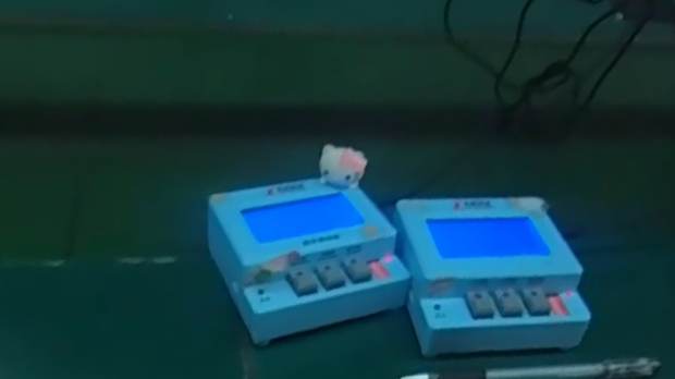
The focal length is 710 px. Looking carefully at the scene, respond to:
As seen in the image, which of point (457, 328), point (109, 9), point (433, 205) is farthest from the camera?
point (109, 9)

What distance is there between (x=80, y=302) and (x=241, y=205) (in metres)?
0.113

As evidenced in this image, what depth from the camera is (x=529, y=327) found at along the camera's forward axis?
41.6 centimetres

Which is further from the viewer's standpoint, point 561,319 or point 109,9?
point 109,9

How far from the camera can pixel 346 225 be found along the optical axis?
1.463ft

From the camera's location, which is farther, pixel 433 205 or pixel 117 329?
pixel 433 205

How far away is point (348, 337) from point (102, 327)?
0.145 metres

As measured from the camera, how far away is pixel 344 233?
435 millimetres

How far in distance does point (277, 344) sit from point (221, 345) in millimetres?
32

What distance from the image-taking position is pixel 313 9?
0.869 m

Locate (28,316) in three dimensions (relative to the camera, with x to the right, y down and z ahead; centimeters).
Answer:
(-17.9, 7.3, 40.9)

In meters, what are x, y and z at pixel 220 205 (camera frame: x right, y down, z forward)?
(-0.074, 0.010, 0.448)

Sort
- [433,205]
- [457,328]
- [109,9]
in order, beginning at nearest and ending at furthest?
1. [457,328]
2. [433,205]
3. [109,9]

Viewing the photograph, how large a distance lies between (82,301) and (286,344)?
12.8 cm

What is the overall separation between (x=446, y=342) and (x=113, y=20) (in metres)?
0.711

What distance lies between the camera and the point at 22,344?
1.285 feet

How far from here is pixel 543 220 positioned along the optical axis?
0.461 metres

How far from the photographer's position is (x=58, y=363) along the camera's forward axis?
387mm

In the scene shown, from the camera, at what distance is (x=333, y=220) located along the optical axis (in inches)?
17.74

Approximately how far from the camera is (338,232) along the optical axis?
434 mm

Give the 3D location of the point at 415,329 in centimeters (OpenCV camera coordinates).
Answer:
(4.7, 8.4, 42.6)
